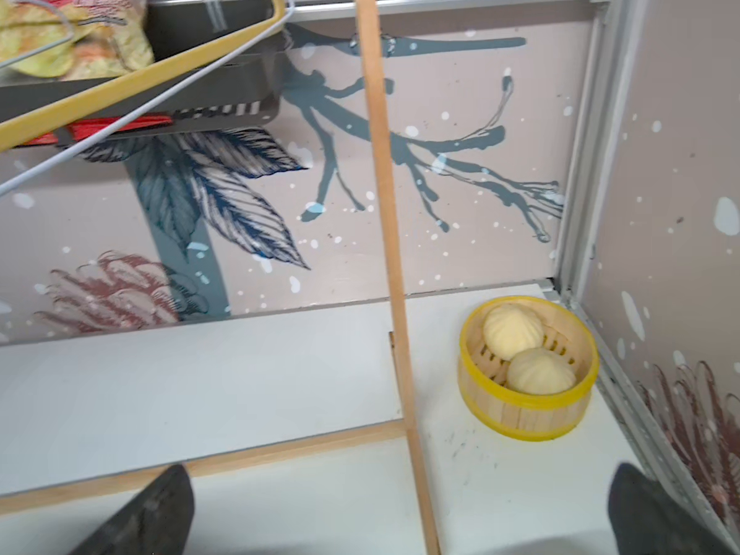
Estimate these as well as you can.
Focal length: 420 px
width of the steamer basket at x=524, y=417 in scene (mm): 154
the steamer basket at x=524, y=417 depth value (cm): 45.8
